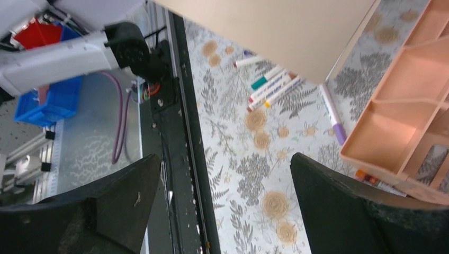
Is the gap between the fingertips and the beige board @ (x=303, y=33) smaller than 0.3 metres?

yes

